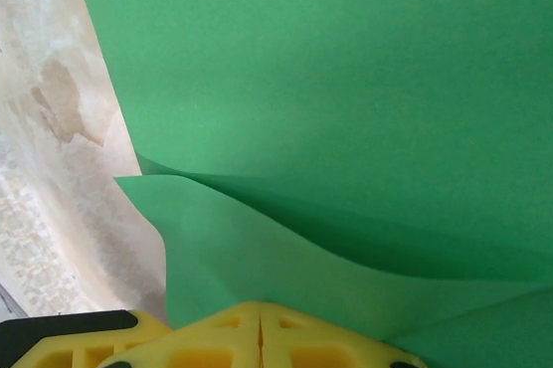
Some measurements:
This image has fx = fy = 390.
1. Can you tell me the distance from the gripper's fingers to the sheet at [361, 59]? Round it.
3 in
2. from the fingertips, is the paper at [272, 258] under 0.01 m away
Nope
